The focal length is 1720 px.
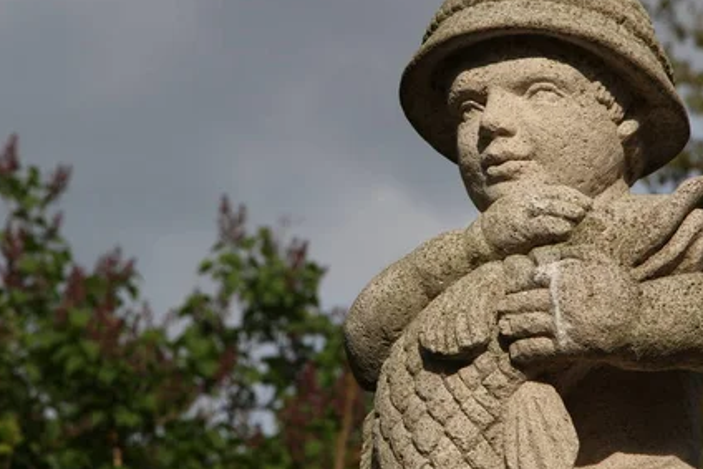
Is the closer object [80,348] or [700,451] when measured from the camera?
[700,451]

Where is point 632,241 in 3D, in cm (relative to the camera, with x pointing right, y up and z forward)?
(72, -2, 438)

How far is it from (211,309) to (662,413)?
533cm

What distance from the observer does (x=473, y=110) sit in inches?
189

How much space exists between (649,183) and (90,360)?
20.4 ft

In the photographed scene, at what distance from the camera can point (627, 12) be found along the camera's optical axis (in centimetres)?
470

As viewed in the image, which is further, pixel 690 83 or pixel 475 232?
pixel 690 83

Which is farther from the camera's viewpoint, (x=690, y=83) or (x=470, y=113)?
(x=690, y=83)

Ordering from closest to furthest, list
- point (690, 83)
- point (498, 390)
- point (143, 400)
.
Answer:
point (498, 390)
point (143, 400)
point (690, 83)

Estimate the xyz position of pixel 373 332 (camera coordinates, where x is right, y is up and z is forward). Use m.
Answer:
(0.06, -0.27, 4.81)

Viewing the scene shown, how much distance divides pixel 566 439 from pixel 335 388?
4.91m

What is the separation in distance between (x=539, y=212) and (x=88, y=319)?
16.7 feet

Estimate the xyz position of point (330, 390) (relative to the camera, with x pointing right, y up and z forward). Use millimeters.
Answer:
(-110, -826, 9146)

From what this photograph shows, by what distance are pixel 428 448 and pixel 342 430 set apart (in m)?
4.65

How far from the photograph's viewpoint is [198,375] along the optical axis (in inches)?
363

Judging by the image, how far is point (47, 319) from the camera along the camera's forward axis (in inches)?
373

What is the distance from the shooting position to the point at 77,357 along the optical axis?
9045mm

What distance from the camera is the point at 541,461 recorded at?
13.7ft

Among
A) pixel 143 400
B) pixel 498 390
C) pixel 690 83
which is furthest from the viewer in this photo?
pixel 690 83

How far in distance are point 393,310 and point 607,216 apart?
2.26 ft

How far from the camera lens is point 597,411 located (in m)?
4.58

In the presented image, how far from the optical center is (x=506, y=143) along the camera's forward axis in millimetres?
4607

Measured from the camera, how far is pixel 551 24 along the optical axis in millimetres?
4553
